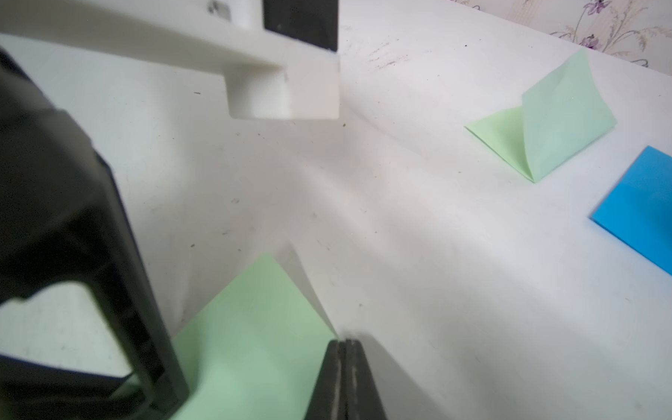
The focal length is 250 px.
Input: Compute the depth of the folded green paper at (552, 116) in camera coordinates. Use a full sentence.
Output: The folded green paper at (552, 116) has a depth from the camera of 6.8 inches.
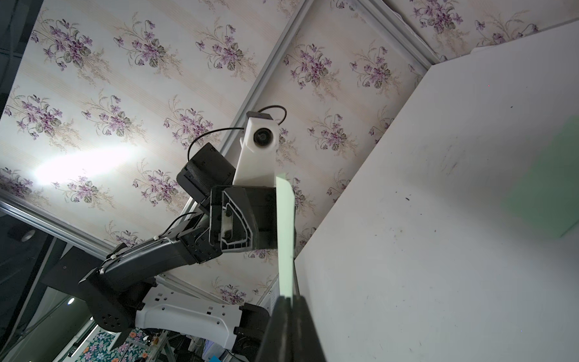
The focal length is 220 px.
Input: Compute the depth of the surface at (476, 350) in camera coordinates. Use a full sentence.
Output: The surface at (476, 350) has a depth from the camera of 9.3 inches.
